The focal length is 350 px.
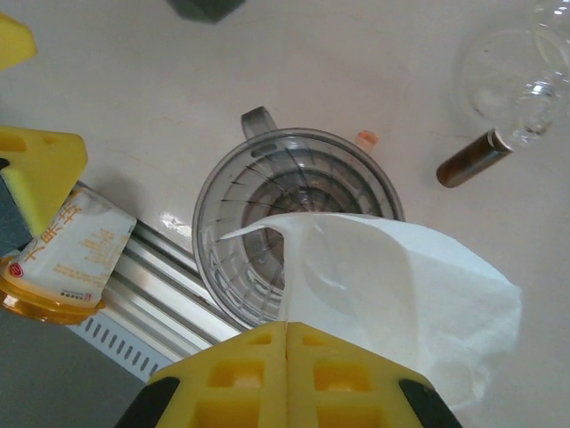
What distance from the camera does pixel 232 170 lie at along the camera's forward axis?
0.18m

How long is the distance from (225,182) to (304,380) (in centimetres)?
13.2

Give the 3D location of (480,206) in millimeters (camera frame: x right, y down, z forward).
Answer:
(174, -7, 307)

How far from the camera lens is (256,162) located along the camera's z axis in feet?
0.60

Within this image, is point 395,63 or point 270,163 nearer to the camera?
point 270,163

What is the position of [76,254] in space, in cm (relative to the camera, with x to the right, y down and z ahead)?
(-18.4, 3.6, 30.9)

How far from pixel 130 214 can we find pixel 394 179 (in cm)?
26.7

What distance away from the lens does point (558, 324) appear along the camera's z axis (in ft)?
0.99

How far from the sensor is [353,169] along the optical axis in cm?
17.0

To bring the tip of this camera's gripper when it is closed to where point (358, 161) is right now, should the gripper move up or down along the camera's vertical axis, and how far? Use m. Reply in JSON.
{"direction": "up", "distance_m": 0.058}

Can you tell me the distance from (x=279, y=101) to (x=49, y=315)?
28.1 centimetres

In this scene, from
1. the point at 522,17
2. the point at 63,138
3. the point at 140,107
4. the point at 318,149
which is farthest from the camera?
the point at 140,107

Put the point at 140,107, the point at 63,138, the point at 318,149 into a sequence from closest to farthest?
the point at 63,138, the point at 318,149, the point at 140,107

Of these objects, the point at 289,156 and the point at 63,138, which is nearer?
the point at 63,138

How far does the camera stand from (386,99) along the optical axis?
31.4cm

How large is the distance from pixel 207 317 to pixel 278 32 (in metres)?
0.29

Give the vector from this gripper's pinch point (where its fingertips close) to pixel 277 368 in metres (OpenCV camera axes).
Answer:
(-0.002, -0.004, -0.028)

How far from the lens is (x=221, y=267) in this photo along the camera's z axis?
0.621ft

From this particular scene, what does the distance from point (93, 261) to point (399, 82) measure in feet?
1.06

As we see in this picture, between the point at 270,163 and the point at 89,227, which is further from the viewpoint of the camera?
the point at 89,227

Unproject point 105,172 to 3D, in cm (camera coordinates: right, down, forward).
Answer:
(-18.8, -4.4, 36.8)

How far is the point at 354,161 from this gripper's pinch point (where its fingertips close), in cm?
9.9

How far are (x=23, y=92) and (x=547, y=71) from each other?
0.51 metres

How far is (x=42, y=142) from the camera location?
13.1 centimetres

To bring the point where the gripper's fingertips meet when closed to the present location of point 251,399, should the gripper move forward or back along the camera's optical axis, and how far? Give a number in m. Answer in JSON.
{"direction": "back", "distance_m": 0.036}

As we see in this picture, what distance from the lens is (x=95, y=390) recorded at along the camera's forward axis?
1.278 ft

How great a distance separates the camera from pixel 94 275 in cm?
32.8
